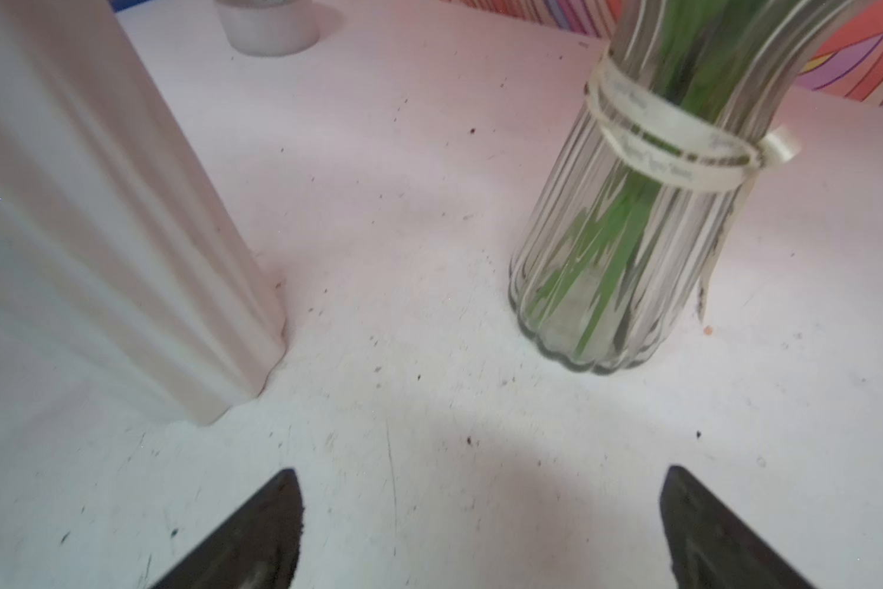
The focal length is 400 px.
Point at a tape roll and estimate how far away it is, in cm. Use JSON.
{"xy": [262, 13], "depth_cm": 40.5}
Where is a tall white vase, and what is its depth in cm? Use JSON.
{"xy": [91, 185], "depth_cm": 11.6}
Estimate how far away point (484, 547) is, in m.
0.188
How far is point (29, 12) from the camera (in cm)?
9.2
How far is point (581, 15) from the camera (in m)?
0.547
